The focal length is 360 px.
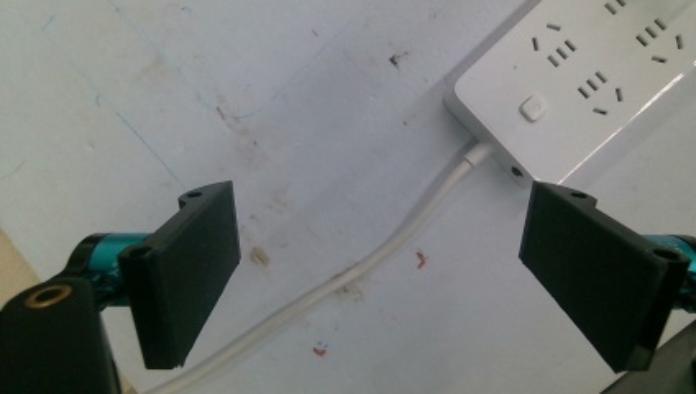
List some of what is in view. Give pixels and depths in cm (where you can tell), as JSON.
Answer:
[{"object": "square button", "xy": [532, 107], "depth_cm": 20.4}, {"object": "cord", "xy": [386, 248]}]

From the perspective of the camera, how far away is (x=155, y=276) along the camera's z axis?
6.8cm

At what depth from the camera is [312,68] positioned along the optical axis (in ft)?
0.802

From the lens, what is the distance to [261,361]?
25.3cm

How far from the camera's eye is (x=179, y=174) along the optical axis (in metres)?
0.255

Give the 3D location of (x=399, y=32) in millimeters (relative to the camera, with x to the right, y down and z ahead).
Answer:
(35, -111, 239)

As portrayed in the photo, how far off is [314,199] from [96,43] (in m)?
0.196

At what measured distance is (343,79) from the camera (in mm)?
243

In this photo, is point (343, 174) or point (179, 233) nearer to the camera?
point (179, 233)

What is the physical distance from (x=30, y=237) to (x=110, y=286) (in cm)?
27.3

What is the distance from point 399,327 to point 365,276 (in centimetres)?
4.2

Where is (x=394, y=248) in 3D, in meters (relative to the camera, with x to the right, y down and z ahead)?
(0.031, 0.035, 0.241)

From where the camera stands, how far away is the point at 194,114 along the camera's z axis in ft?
0.828

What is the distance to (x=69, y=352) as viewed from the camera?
51 millimetres

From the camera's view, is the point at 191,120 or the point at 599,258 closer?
the point at 599,258

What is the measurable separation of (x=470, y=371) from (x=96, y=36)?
0.356 metres

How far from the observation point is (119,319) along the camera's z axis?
261 mm
